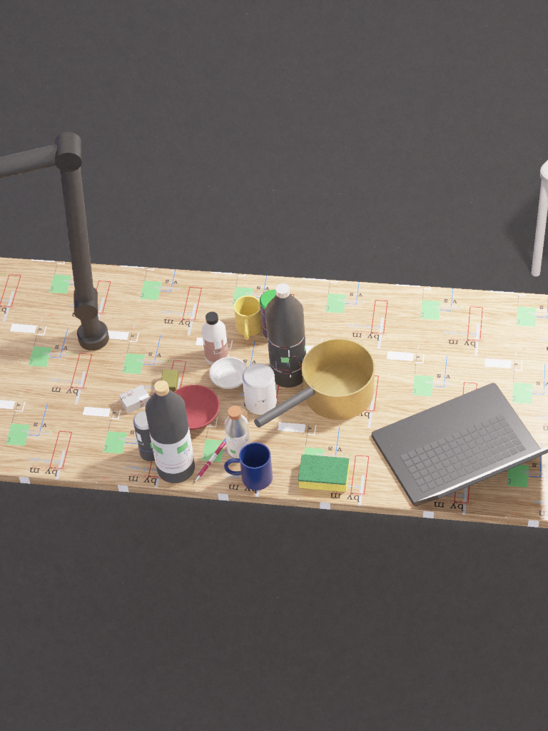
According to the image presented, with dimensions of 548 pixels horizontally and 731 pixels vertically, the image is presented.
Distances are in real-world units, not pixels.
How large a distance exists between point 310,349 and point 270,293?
0.589 feet

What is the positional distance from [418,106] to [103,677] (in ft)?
7.822

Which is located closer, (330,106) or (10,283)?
(10,283)

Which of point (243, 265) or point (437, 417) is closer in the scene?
point (437, 417)

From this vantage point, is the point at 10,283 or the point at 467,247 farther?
the point at 467,247

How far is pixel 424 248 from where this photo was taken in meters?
5.279

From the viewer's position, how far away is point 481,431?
3724 mm

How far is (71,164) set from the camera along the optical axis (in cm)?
345.2

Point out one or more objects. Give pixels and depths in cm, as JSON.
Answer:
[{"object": "can", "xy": [259, 388], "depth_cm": 371.7}]

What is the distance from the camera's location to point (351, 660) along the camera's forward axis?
438.6 centimetres

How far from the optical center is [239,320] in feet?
12.844

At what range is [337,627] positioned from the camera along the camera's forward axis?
4451 millimetres

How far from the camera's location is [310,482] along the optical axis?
364.6 centimetres

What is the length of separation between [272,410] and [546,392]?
0.656 m

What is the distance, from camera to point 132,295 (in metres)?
4.049

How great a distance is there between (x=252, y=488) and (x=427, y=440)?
1.367 ft

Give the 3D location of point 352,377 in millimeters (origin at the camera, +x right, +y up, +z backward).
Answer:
(187, -28, -3851)

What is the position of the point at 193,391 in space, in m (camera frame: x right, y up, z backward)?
(-0.189, -0.061, -3.823)
